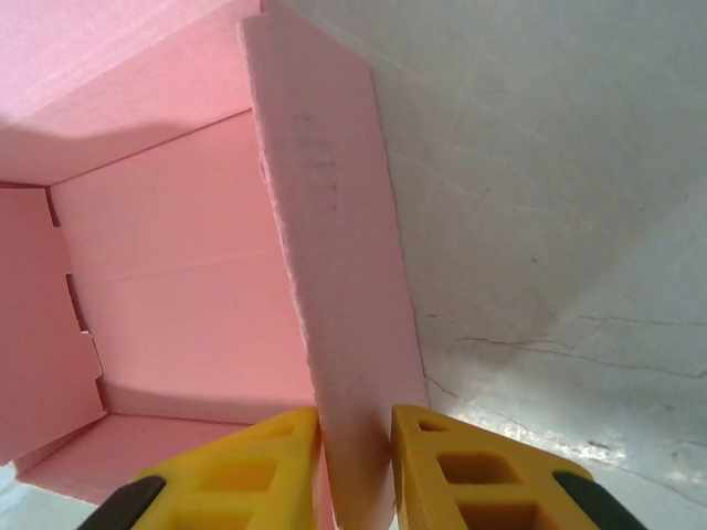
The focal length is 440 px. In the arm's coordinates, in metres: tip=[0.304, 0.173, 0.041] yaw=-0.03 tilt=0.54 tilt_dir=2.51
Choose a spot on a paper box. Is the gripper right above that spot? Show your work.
Paper box: pixel (197, 212)
Spot straight below the gripper: (355, 430)
Offset right in the image ≈ -0.068 m
Offset up in the image ≈ 0.045 m
Image right, in the arm's axes = (cos(yaw), sin(yaw)) = (cos(-0.03), sin(-0.03)) = (1.000, -0.030)
Image up, in the arm's axes = (-sin(yaw), cos(yaw)) = (0.030, 1.000)
Move = offset right × image right + offset up × image up = -0.068 × (1.000, -0.030) + 0.045 × (0.030, 1.000) = (-0.067, 0.047) m
New position = tip + move = (0.304, 0.173) + (-0.067, 0.047) = (0.237, 0.220) m
Distance to move = √((-0.067)² + 0.047²) = 0.082 m
Lined up (within 0.02 m)? 0.082 ≥ 0.02, so no
